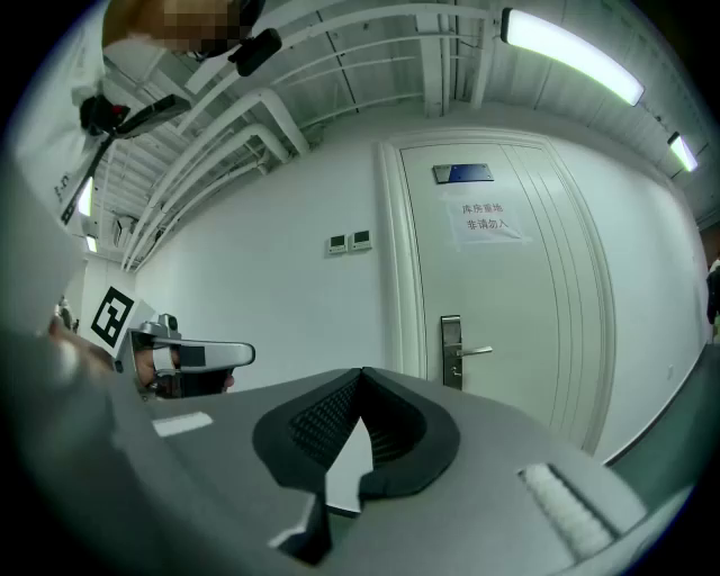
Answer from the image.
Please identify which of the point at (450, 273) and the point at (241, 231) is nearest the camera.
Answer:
the point at (450, 273)
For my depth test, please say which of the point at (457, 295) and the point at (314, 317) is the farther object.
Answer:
the point at (314, 317)
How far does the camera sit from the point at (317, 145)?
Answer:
approx. 36.4 inches
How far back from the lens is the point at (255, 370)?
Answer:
approx. 30.3 inches
